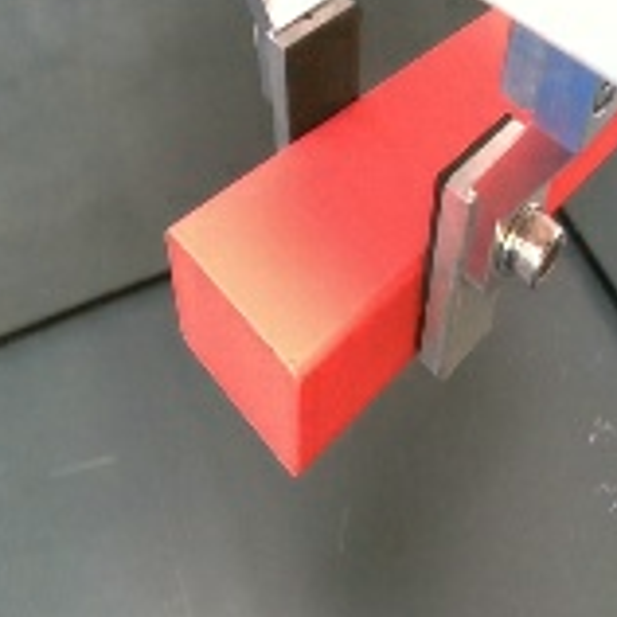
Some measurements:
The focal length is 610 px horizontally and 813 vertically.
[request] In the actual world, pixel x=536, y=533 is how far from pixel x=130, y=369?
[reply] 8.1 inches
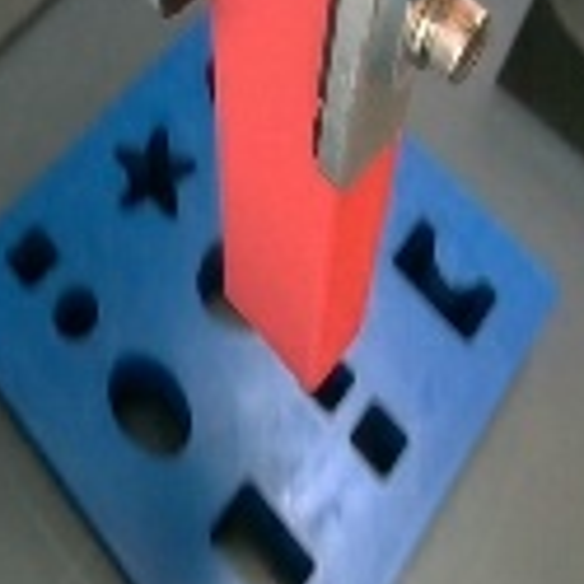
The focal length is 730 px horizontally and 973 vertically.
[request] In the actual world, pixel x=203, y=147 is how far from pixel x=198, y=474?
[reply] 5.3 inches
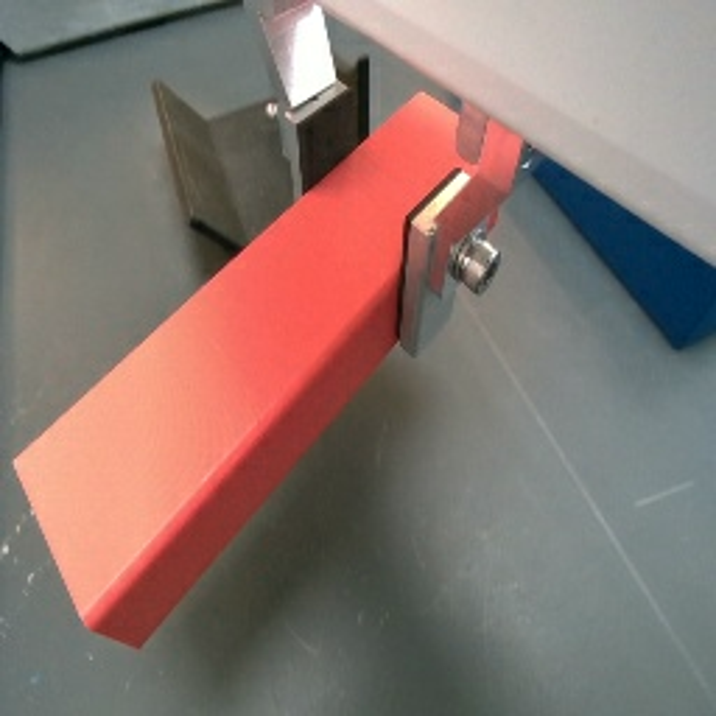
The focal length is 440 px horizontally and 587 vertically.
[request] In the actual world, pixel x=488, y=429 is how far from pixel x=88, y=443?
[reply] 6.4 inches
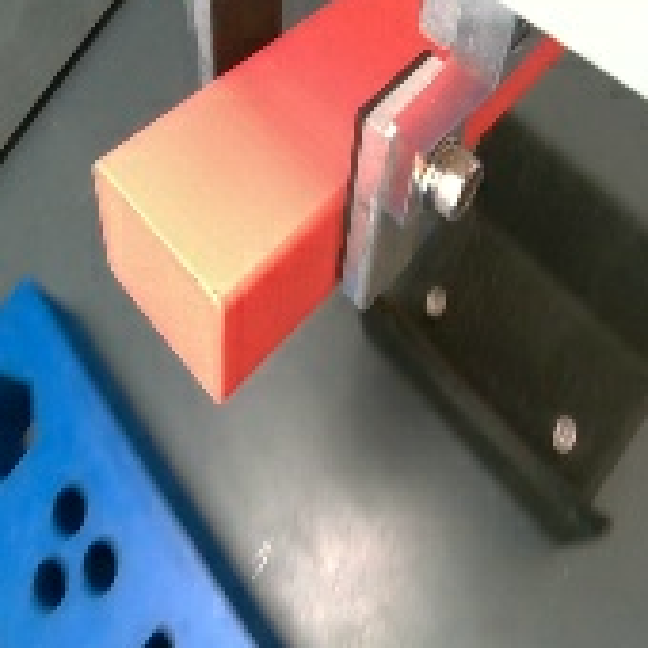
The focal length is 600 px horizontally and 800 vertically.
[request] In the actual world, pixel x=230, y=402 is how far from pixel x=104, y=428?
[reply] 2.8 inches
